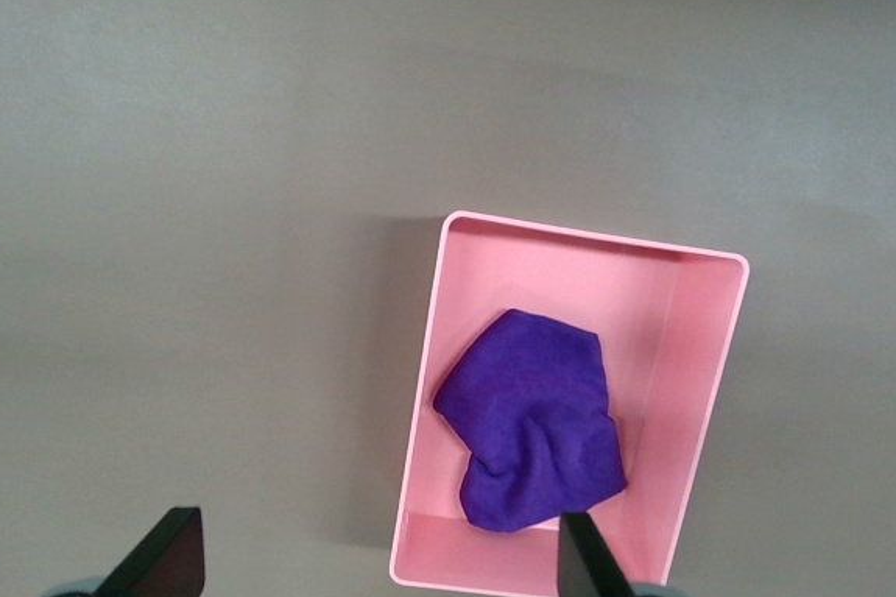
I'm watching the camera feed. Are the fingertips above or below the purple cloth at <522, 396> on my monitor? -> below
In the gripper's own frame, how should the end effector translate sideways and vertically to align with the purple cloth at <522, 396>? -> right: 0.103 m / down: 0.072 m
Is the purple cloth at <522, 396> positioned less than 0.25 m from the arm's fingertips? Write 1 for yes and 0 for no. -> 0
